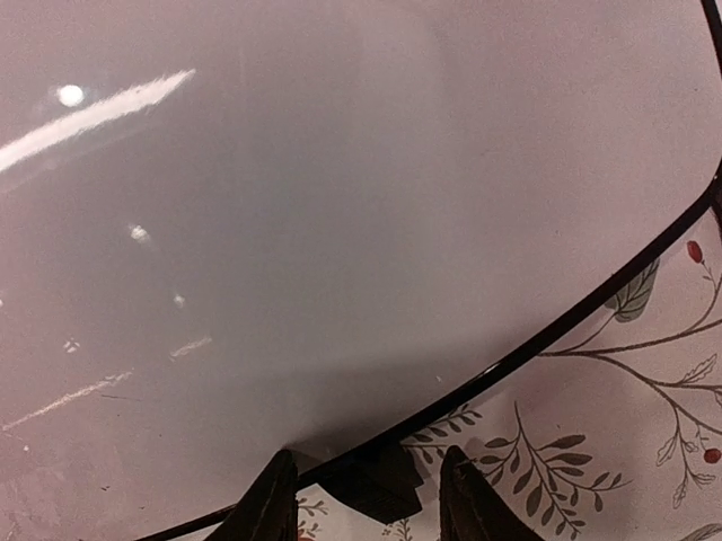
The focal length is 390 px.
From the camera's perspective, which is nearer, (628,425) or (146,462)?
(628,425)

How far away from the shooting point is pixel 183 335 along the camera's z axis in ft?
0.377

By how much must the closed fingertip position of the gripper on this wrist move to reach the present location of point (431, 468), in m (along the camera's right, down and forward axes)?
(0.021, 0.012, 0.019)

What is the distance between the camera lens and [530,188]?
10.9 cm

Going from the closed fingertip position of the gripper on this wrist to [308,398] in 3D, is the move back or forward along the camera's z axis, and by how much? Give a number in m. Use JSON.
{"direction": "forward", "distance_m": 0.021}

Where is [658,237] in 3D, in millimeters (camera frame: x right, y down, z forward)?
(98, -10, 101)

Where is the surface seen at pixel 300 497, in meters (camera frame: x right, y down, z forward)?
(-0.023, 0.084, 0.123)

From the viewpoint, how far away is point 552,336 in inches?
4.25

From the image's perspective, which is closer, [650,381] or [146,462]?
[650,381]

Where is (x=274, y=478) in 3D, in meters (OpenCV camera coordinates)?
(-0.021, 0.051, 0.082)

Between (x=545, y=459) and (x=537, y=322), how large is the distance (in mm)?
44

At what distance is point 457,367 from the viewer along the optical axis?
11.2 cm

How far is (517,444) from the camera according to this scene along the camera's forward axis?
0.106 metres

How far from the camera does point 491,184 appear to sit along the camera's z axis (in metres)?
0.110

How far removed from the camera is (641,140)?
0.345 feet

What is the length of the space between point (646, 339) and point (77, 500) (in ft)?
0.752

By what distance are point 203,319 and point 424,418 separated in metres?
0.077

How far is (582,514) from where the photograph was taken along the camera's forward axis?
94 mm

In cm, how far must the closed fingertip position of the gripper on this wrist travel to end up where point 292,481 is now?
2.0

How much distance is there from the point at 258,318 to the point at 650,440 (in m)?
0.133

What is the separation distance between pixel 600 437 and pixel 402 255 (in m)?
0.087

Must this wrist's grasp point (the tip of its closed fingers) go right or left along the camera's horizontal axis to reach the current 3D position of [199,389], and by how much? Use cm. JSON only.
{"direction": "left", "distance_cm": 5.6}

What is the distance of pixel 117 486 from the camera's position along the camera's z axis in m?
0.113
